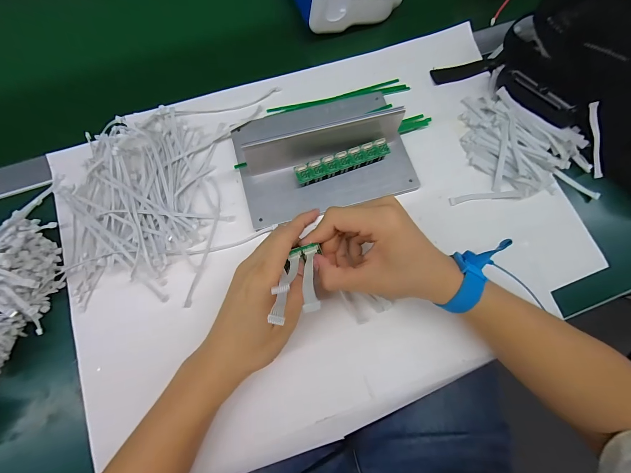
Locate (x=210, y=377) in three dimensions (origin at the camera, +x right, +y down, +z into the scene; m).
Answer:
(-0.085, 0.114, 0.226)

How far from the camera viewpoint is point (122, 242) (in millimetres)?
299

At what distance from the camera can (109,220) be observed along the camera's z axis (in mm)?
306

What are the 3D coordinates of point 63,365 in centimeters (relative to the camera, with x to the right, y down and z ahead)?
(-25.1, 12.9, 28.0)

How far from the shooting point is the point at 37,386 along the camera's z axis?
0.28m

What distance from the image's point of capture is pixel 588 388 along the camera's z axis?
24.9 centimetres

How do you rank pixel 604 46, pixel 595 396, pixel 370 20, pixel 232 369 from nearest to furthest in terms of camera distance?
pixel 232 369 < pixel 595 396 < pixel 604 46 < pixel 370 20

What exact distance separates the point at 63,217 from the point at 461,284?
42.6cm

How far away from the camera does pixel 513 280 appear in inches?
11.24

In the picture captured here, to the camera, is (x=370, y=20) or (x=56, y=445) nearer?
(x=56, y=445)

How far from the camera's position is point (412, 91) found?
0.37 metres

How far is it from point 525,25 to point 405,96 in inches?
8.44

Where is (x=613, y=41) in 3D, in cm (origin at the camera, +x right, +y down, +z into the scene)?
(33.2, -21.7, 31.3)

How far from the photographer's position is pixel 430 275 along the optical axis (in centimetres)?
23.1

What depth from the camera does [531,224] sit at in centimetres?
33.1

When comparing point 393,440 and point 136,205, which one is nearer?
point 136,205

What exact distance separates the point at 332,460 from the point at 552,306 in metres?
0.36

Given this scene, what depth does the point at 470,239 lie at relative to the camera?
1.066ft

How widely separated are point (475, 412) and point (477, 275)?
30.6 centimetres

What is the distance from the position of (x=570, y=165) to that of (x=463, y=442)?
399 mm

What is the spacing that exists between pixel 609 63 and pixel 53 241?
656 millimetres

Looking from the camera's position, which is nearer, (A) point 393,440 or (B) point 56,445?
(B) point 56,445

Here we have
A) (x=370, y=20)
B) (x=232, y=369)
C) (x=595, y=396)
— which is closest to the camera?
(x=232, y=369)
